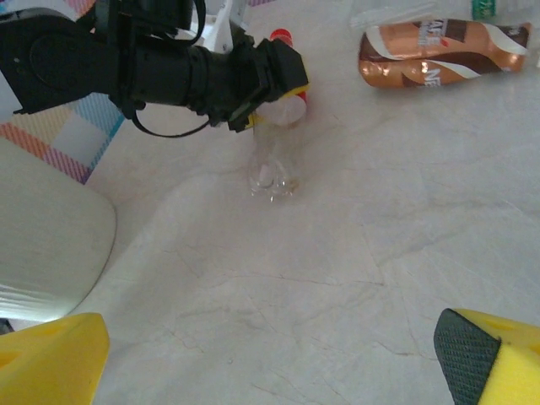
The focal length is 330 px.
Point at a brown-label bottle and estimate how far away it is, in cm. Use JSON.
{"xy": [435, 52], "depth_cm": 28.9}
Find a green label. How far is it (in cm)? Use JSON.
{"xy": [486, 13], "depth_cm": 30.9}
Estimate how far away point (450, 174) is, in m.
0.284
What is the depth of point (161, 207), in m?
0.490
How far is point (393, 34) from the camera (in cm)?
30.8
